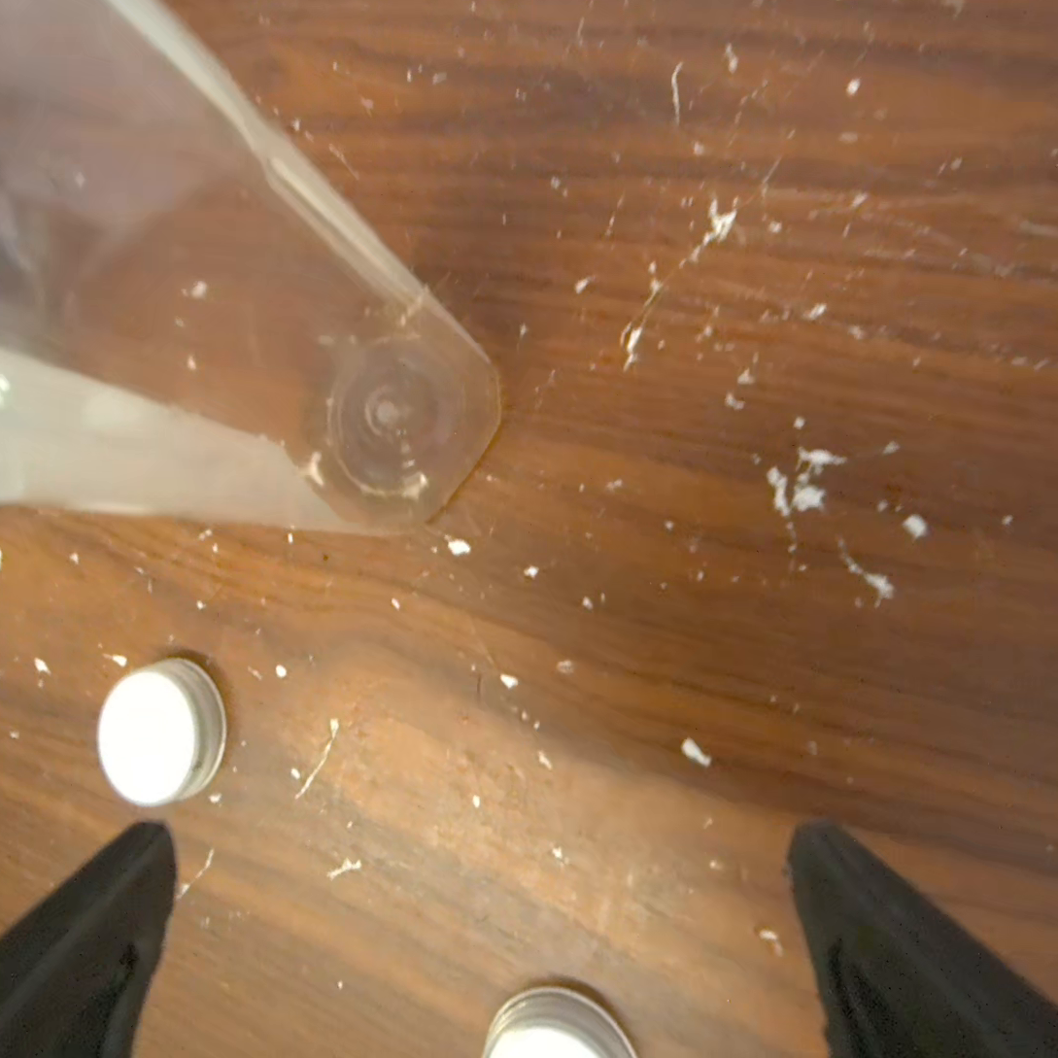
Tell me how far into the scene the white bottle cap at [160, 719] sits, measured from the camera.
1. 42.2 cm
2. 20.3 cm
2
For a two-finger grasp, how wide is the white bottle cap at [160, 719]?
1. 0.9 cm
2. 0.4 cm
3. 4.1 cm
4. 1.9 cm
3
